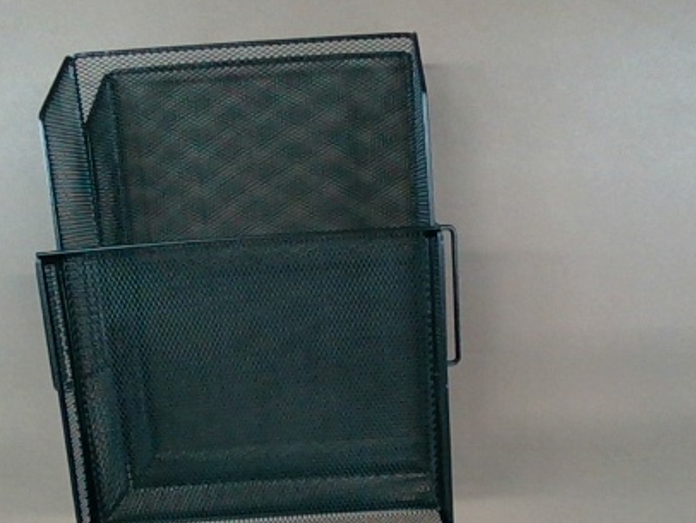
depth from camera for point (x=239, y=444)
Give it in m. Around 0.567 m.
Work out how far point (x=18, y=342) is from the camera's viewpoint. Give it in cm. Around 56.2 cm.
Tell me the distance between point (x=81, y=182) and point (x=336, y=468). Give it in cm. Around 30.0 cm.
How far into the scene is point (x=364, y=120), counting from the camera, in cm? Around 54.5 cm.
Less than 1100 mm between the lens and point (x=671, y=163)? Yes.
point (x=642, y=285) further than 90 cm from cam No.
